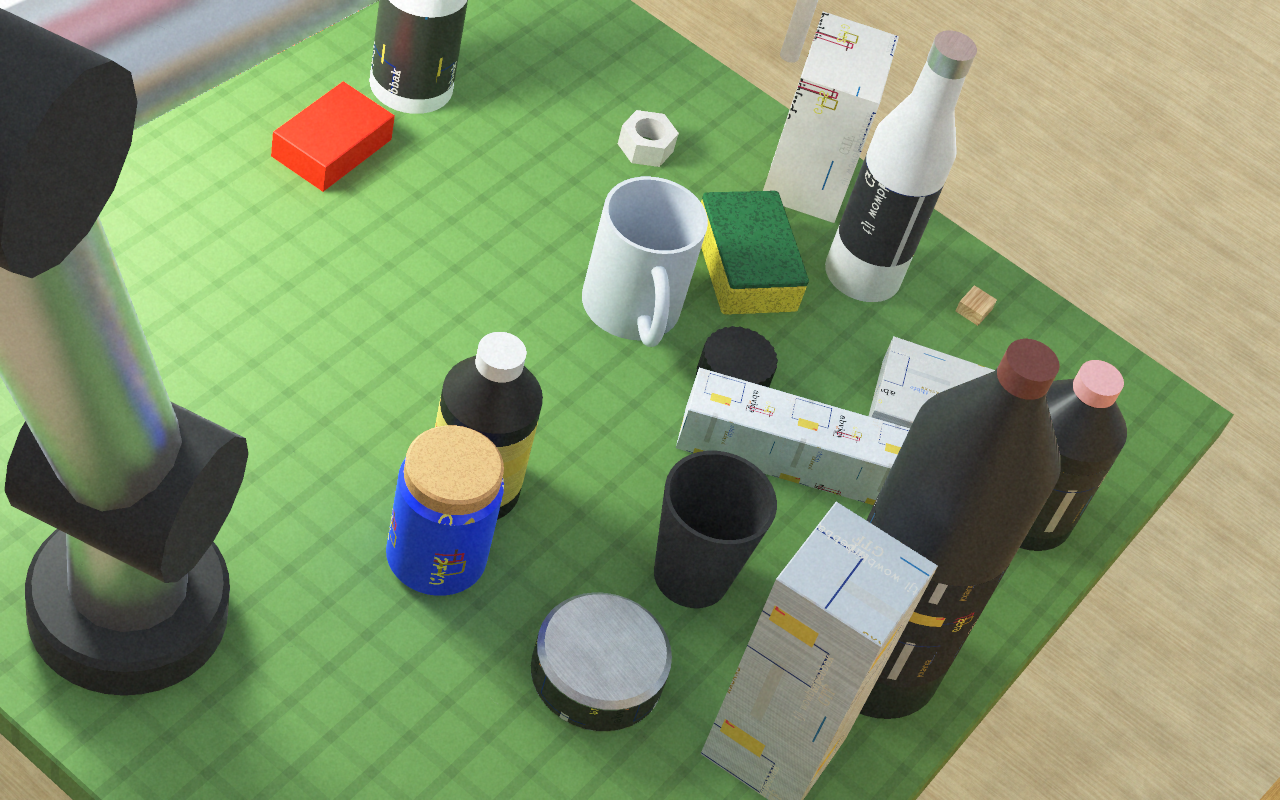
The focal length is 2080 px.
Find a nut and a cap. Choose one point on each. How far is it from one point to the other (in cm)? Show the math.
Nut: at (644, 146), depth ~ 159.9 cm
Cap: at (739, 355), depth ~ 147.4 cm
Gap across the image ~ 17.6 cm
Depth gap = 159.9 - 147.4 = 12.5 cm
Total distance = sqrt(gap across the image**2 + depth gap**2) = sqrt(17.6**2 + 12.5**2) = 21.6 cm
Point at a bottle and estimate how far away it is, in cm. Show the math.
Location: (901, 178)
Edges: (868, 150), (945, 181)
Size in pixels = sqrt((945 - 868)**2 + (181 - 150)**2) = 83 px
Actual size ~ 5.9 cm
Distance from the camera = focal length * actual size / size in pixels = 2080 * 5.9 / 83 = 147.9 cm
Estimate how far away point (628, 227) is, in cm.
150.9
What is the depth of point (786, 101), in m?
2.916
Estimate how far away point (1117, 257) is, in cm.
284.6
